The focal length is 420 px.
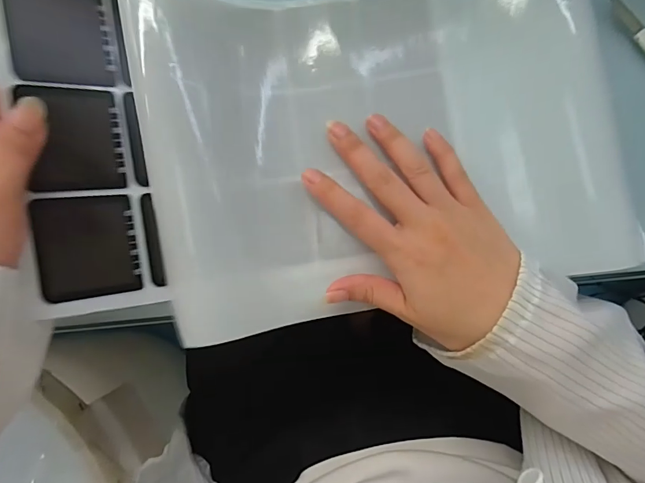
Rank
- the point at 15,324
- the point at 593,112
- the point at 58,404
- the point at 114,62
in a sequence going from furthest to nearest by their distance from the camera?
the point at 58,404, the point at 593,112, the point at 114,62, the point at 15,324

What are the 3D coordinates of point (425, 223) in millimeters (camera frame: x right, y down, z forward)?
(61, -11, 247)

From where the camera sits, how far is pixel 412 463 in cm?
31.9

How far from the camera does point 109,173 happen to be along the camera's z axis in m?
0.238

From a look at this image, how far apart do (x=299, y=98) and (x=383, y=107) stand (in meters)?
0.058

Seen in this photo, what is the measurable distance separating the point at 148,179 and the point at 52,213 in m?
0.052

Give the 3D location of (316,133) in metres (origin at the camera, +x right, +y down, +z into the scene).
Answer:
(-0.004, -0.072, 0.281)

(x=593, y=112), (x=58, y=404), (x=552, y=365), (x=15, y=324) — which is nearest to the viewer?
(x=15, y=324)

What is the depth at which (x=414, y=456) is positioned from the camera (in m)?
0.327

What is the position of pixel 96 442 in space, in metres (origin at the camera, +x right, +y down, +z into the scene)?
(-0.257, 0.229, 0.473)

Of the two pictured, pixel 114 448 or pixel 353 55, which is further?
pixel 114 448

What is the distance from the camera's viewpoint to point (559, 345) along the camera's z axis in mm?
221

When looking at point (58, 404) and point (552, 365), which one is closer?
point (552, 365)

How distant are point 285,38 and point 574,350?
10.22 inches

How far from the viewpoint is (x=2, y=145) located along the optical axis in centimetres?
19.9

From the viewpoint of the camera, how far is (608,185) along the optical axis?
0.274 metres

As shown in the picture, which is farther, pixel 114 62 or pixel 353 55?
pixel 353 55

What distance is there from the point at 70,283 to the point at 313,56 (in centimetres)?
20.5

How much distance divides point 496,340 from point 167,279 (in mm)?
189

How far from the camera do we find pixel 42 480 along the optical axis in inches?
23.78

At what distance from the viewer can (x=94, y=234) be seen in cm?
23.4

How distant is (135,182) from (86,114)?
0.044 meters

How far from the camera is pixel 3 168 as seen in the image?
196 millimetres
